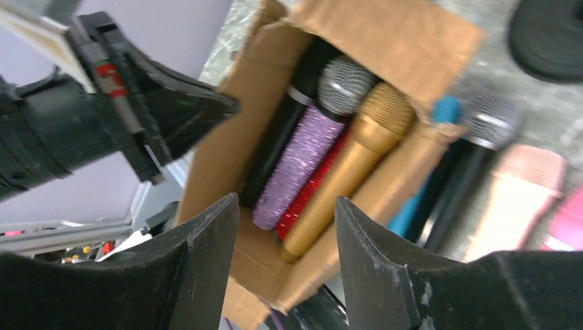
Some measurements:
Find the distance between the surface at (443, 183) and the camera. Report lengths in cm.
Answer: 29.5
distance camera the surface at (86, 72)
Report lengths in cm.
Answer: 15.6
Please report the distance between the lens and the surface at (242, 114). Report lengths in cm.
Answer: 30.2
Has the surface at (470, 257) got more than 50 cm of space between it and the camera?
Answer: No
